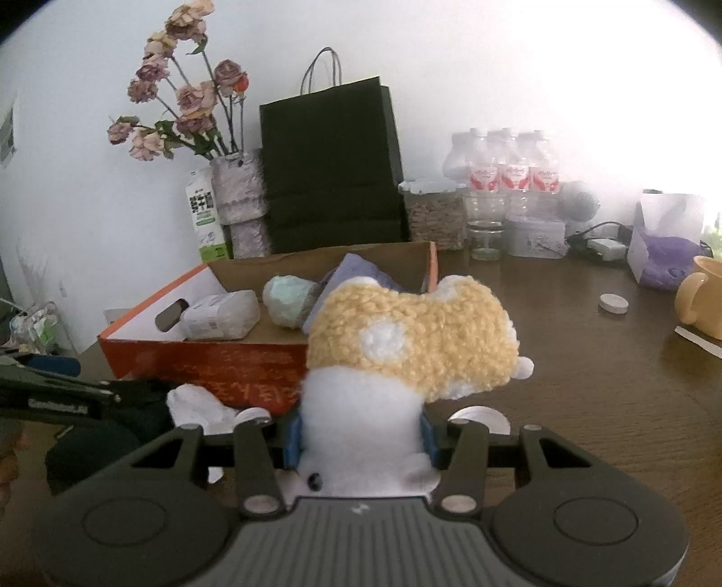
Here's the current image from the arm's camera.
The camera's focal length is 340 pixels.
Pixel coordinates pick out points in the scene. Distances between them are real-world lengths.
[request] Find the distance between the spot at pixel x=516, y=197 and the spot at pixel x=493, y=340.
[reply] 53.4 centimeters
[request] Find the distance between the spot at pixel x=513, y=239 and the spot at pixel x=319, y=199.
[reply] 35.4 centimeters
[request] Find the distance between the spot at pixel x=144, y=338 and the spot at pixel x=241, y=206.
[reply] 39.3 centimeters
[request] Nearer to camera: the spot at pixel x=493, y=340, or the spot at pixel x=513, y=239?
[reply] the spot at pixel x=493, y=340
